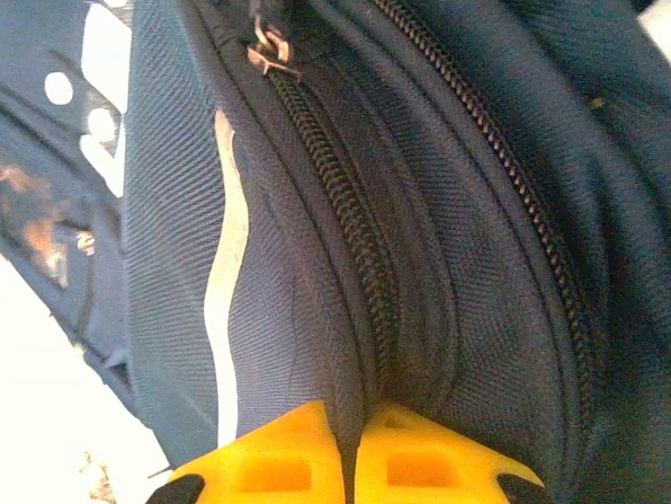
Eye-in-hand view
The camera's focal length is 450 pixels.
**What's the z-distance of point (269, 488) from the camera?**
6.8 centimeters

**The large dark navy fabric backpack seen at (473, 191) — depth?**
7.4 centimeters

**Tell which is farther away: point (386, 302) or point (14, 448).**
point (14, 448)

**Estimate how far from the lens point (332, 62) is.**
8.1 centimeters

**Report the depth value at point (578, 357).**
7.2 centimeters

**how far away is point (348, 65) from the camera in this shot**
8.2 centimeters

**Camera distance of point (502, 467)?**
6.3 centimeters

